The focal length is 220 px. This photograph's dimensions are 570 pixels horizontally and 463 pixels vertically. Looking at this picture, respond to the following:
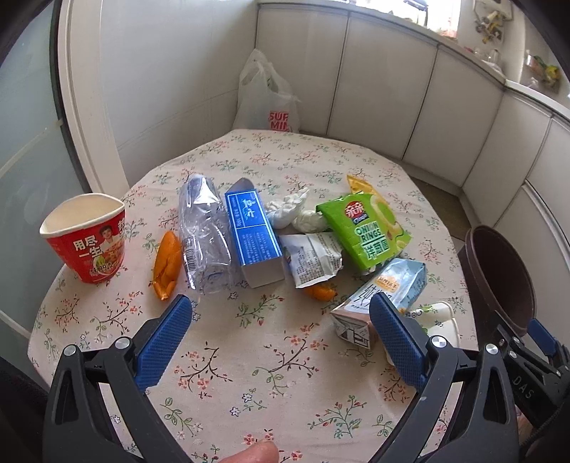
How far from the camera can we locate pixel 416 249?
30.5 centimetres

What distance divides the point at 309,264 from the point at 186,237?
138 mm

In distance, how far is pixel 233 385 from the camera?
167mm

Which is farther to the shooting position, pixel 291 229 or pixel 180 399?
pixel 291 229

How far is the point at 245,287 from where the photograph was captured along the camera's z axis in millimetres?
241

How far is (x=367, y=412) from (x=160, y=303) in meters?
0.25

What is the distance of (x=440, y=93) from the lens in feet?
2.06

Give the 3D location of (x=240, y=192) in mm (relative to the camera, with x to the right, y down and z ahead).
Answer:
(-50, -54, 264)

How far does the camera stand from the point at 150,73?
1.204ft

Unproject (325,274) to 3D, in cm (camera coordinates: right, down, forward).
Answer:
(4.6, 4.0, 22.4)

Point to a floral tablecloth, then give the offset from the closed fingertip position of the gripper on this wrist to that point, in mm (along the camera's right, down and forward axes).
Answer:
[271,374], offset (-9, 97, 48)

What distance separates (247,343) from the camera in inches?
7.78

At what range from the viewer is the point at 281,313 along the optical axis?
224 mm

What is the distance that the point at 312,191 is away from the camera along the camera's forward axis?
0.37 m

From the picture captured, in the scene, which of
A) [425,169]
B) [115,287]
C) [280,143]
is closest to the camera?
[115,287]

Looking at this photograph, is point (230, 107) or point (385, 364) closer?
point (385, 364)

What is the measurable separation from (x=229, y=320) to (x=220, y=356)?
4.1 cm

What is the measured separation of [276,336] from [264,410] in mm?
79
